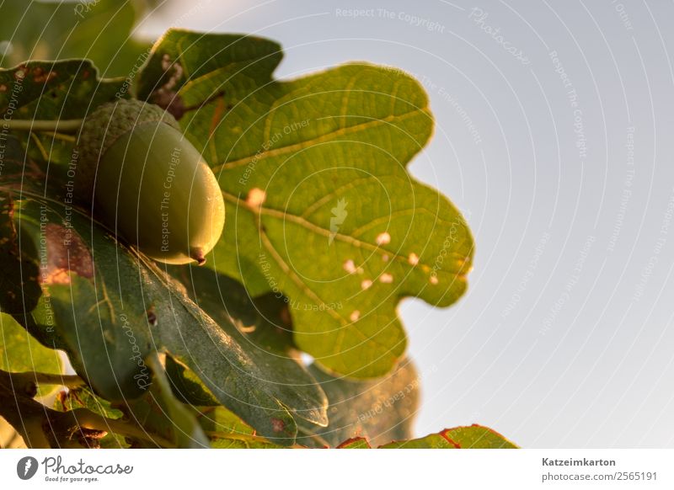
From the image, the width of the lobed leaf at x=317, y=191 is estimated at 4.5 cm.
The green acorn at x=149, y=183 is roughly 1.5 cm across.
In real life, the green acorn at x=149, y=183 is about 2.5 cm long.
